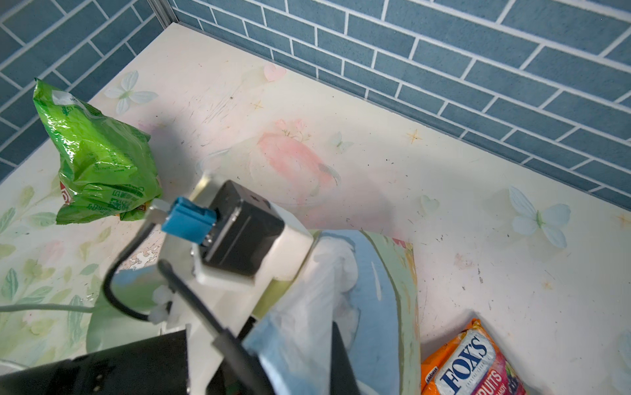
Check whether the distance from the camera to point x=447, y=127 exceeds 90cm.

no

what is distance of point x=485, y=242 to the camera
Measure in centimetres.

37.8cm

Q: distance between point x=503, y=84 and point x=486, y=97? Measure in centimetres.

2.8cm

